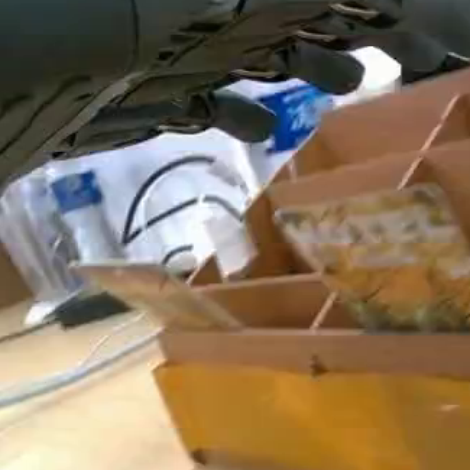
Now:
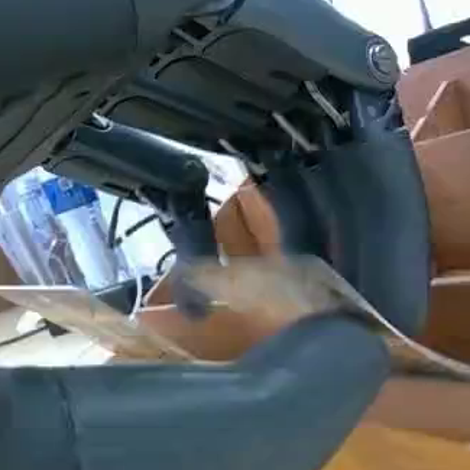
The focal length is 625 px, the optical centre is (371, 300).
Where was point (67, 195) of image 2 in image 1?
[74, 195]
